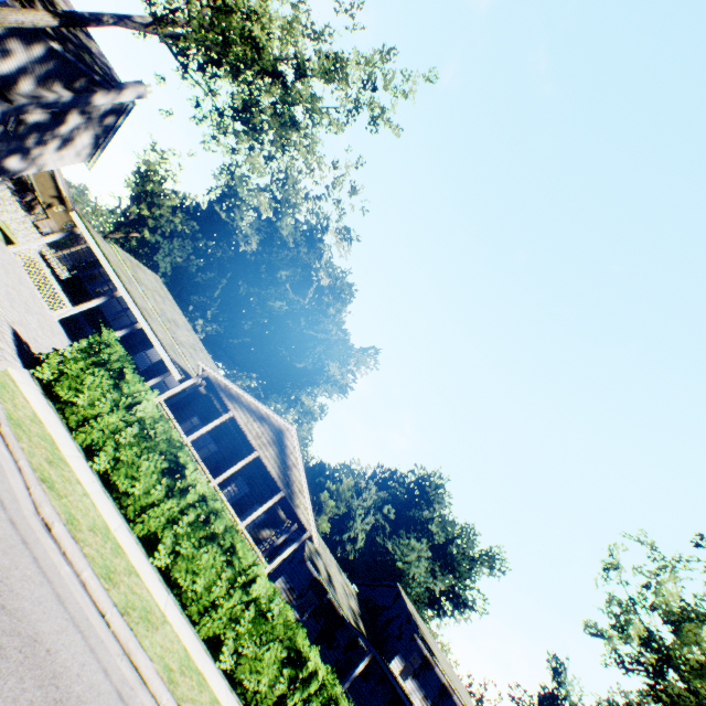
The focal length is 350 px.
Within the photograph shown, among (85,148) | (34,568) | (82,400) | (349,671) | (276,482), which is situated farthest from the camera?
(85,148)

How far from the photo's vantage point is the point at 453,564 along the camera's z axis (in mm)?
47375

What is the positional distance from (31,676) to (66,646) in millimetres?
752

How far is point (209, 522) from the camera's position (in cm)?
839

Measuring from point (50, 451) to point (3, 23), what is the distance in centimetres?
1842

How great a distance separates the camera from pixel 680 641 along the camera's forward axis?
18656 mm

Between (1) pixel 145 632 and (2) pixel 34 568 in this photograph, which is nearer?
(2) pixel 34 568

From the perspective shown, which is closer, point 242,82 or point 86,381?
point 86,381

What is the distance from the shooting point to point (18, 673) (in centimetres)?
282

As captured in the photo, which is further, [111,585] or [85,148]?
[85,148]

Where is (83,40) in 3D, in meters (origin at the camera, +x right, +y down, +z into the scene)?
(-18.90, -21.91, 24.73)

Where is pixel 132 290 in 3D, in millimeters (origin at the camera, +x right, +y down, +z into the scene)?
(-12235, -3465, 19625)

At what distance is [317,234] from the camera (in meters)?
54.0

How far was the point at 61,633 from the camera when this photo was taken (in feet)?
11.9

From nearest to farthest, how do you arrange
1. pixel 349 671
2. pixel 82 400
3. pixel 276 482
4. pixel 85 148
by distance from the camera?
pixel 82 400 < pixel 276 482 < pixel 349 671 < pixel 85 148

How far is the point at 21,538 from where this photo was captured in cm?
396

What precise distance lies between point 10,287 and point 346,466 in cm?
4403

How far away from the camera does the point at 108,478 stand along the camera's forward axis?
29.6ft

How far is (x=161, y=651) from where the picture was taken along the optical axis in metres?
5.34

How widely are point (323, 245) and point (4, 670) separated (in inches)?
2181

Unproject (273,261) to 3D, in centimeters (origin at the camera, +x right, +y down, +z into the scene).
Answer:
(-1108, -1261, 4891)

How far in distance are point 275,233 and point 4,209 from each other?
33.4 metres

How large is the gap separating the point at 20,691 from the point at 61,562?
6.74 feet
